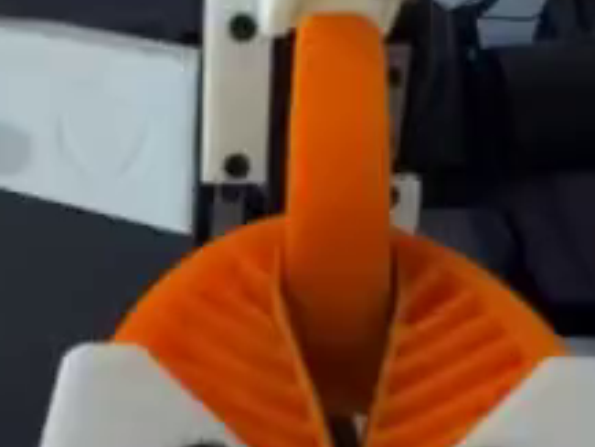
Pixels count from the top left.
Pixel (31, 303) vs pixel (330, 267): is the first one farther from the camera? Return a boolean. True
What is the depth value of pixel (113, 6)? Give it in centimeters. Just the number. 312.7
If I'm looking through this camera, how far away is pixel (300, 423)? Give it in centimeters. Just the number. 15.8
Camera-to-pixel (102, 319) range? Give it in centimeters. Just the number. 248.5
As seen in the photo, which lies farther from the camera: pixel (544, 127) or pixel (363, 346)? pixel (544, 127)
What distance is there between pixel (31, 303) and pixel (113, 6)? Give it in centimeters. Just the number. 107.2
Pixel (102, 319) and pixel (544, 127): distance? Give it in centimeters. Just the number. 214.6
